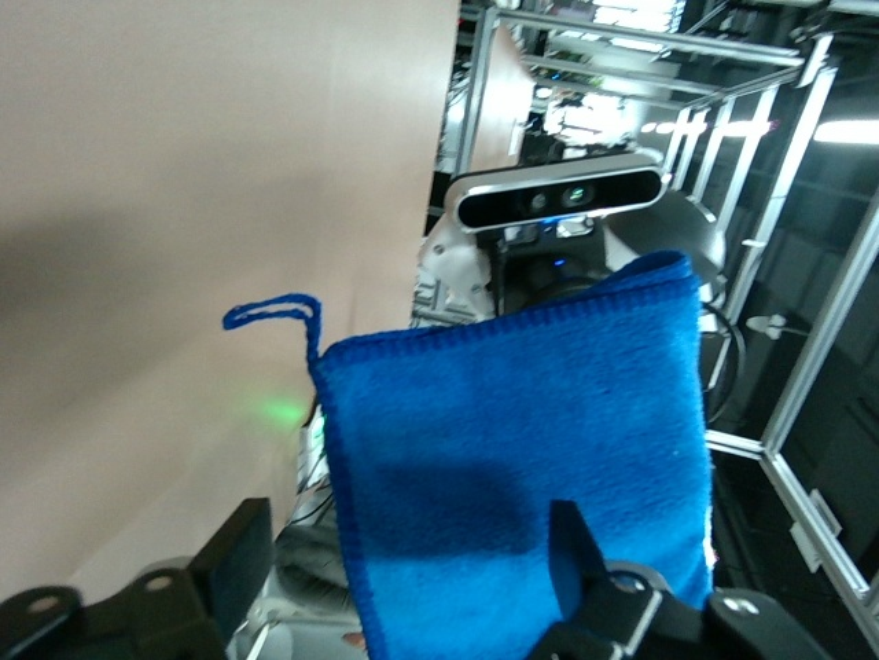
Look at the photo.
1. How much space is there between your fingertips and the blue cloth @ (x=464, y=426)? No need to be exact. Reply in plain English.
The blue cloth is located 38 mm from the end effector's fingertips.
